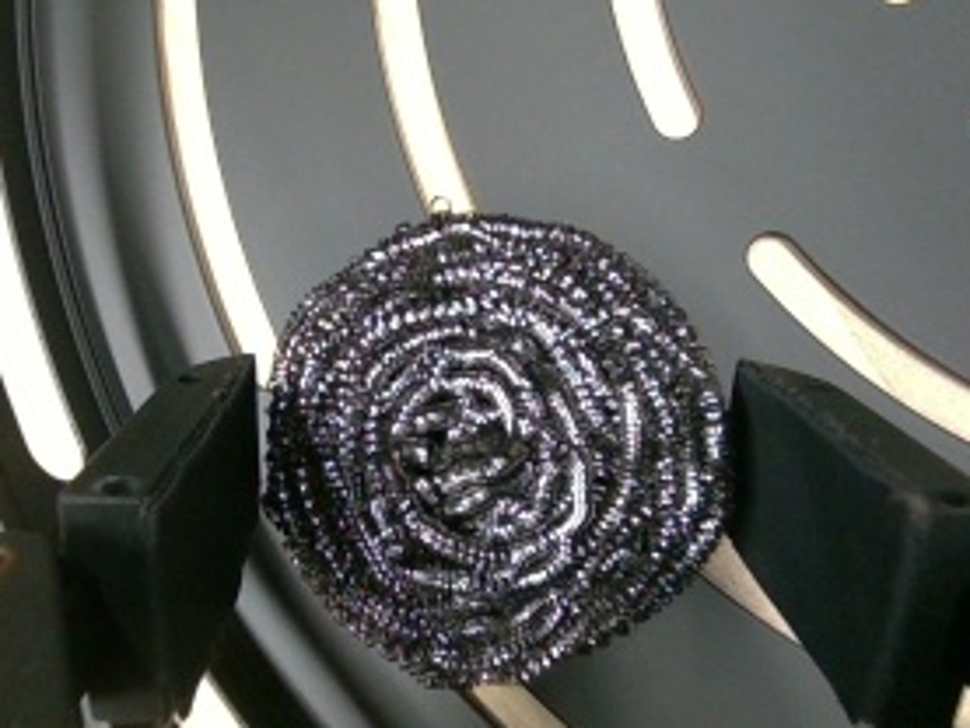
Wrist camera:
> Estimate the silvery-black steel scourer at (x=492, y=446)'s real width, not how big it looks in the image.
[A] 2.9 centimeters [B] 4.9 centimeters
B
